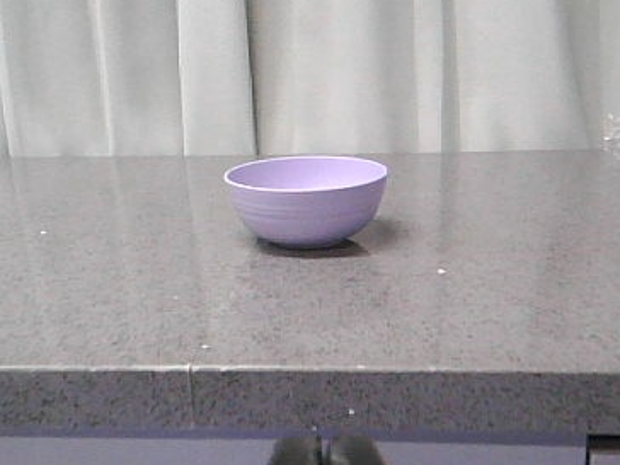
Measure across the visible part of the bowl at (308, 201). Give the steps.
Physical span ≈ 11.2 cm
Edges: (234, 201), (378, 201)
Span in pixels = 378 - 234 = 144 px
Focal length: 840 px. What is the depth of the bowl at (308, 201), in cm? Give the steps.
Depth = focal length × physical span / span in pixels = 840 × 11.2 / 144 = 65.3 cm
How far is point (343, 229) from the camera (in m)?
0.650
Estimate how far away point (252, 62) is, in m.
1.042
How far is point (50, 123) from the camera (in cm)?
109.1
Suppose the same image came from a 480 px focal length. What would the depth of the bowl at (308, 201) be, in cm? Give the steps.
Depth = focal length × physical span / span in pixels = 480 × 11.2 / 144 = 37.3 cm
